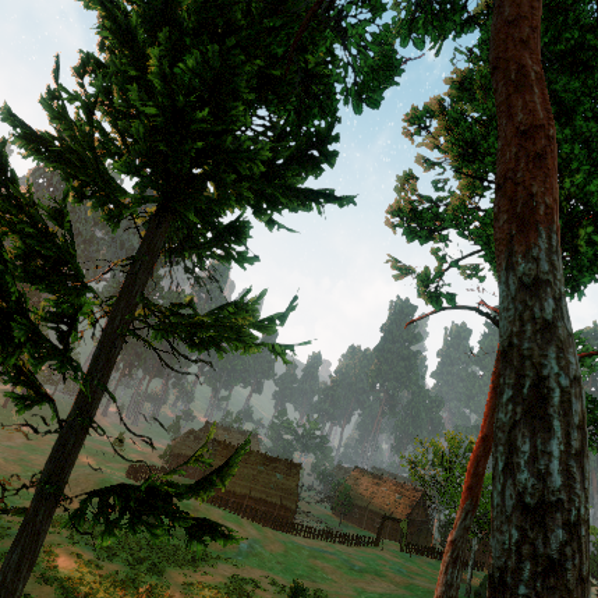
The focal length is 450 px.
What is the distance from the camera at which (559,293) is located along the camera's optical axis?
5564 mm

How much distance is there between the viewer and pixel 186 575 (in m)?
27.6

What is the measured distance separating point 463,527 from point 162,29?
57.8ft

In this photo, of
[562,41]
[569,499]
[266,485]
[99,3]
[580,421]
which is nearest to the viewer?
[569,499]

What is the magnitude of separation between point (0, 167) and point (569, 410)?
12.7 meters

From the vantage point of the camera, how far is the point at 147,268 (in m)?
13.0

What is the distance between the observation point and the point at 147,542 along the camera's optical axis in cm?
3163

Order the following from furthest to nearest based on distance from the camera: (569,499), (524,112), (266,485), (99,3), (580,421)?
1. (266,485)
2. (99,3)
3. (524,112)
4. (580,421)
5. (569,499)

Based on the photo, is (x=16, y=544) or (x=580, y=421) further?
(x=16, y=544)

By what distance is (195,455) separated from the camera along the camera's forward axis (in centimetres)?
1125

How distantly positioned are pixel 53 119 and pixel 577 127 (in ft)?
50.1

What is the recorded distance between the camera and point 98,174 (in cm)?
1226

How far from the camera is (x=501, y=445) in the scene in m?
5.03

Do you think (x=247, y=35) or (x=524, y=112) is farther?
(x=247, y=35)

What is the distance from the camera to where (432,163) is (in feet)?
70.6

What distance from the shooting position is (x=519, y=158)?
6.39 m

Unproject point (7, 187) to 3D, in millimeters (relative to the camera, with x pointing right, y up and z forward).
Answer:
(-7293, 2787, 10903)

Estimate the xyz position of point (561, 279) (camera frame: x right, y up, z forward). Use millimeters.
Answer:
(3263, 245, 5679)

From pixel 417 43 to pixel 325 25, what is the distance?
4123mm

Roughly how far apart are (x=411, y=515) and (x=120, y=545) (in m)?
50.0

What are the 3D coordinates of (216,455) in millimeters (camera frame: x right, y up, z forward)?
(-10988, -20647, 58817)

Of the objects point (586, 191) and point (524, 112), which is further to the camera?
point (586, 191)

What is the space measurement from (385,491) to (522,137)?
2842 inches
